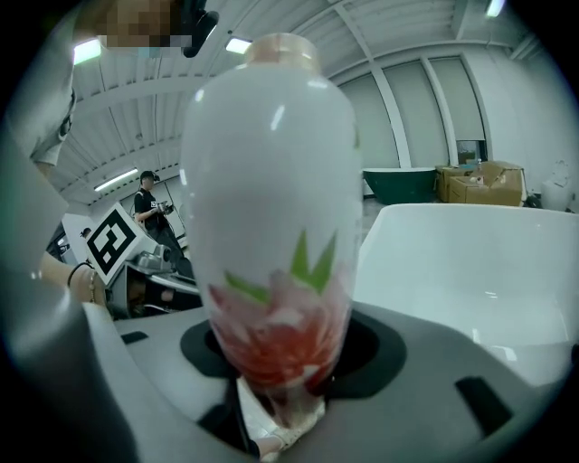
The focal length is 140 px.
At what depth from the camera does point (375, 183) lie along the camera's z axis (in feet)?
6.724

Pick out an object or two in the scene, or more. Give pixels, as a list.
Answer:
- bottle (270, 198)

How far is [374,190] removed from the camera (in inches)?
86.35

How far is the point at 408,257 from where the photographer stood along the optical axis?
47.9 centimetres

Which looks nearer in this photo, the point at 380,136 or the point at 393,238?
the point at 393,238

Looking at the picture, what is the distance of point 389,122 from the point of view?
1.924 m

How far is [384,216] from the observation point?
57.5 cm

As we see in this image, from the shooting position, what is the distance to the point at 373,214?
1.992 metres

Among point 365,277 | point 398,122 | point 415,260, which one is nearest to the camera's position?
point 365,277

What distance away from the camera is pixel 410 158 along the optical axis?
194.5 centimetres

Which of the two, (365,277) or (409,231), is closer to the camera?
(365,277)

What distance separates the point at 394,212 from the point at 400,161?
2533 millimetres

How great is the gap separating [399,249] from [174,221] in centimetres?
613.5

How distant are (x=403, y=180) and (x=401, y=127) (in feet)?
3.807

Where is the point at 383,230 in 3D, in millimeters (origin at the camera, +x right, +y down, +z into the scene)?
(375, -4, 498)

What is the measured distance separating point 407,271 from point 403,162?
277.9 cm

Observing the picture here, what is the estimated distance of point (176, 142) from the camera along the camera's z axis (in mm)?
2491

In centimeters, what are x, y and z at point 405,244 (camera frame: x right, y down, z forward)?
(50.9, 6.0, 50.4)
